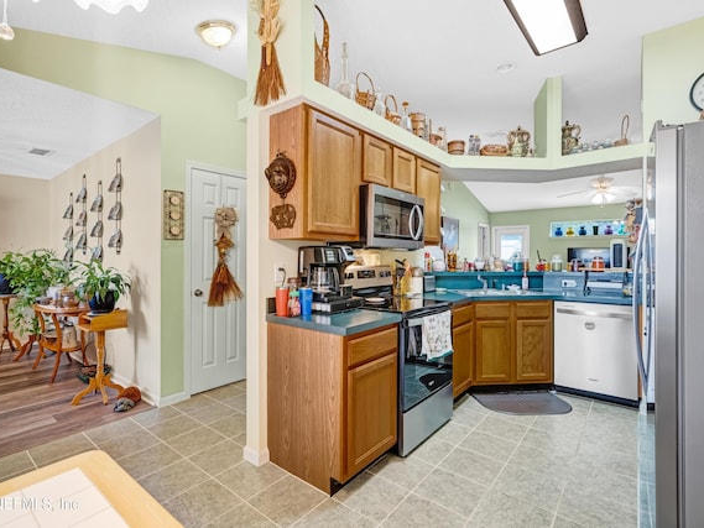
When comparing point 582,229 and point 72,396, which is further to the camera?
point 582,229

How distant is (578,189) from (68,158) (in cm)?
853

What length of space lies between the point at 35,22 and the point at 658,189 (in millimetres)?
3685

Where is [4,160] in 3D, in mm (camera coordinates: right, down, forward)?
(-4515, -1347, 4623)

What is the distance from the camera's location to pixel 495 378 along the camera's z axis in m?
3.50

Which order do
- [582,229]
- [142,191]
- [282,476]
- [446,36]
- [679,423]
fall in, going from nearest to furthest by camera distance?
1. [679,423]
2. [282,476]
3. [446,36]
4. [142,191]
5. [582,229]

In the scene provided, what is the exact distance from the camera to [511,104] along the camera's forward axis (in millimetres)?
4066

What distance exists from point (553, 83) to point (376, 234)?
2.39 meters

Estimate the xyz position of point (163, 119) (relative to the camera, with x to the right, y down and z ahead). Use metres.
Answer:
(-1.62, -1.24, 3.11)

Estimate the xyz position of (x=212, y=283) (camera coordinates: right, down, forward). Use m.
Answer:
(-1.35, 0.19, 3.50)

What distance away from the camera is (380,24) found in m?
2.62

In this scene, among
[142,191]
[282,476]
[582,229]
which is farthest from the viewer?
[582,229]

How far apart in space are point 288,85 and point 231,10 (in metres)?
0.91

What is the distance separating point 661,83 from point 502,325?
2258 millimetres

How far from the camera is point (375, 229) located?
264 centimetres

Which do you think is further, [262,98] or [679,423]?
[262,98]

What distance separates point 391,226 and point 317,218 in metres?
0.79

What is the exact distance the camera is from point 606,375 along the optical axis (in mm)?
3306

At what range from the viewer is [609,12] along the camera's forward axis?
2.56 meters

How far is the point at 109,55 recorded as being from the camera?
9.29ft

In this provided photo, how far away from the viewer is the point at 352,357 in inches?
77.4

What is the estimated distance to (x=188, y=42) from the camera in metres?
2.96

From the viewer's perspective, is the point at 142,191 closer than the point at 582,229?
Yes
